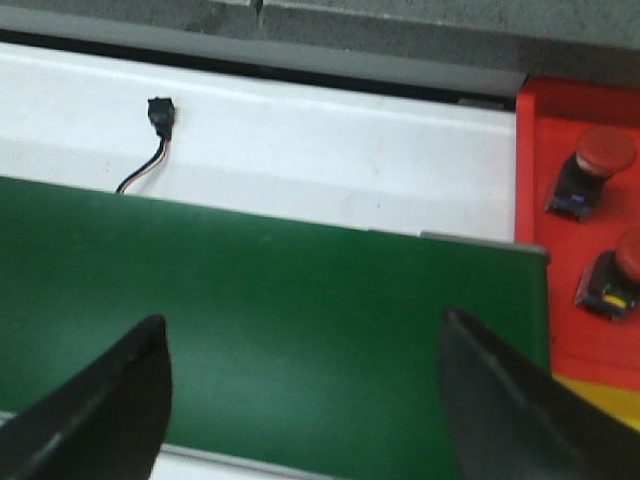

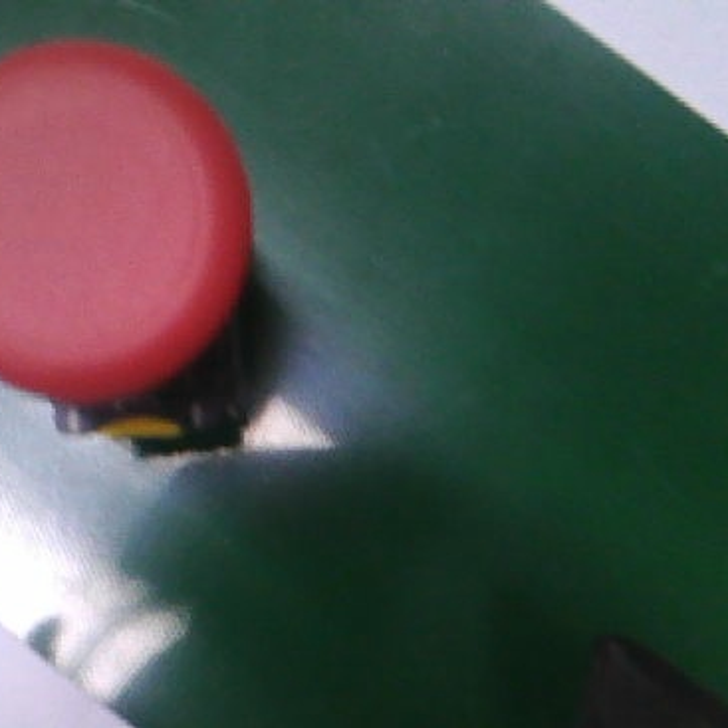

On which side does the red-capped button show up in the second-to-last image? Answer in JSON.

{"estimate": "right"}

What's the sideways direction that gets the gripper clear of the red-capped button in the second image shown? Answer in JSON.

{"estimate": "right"}

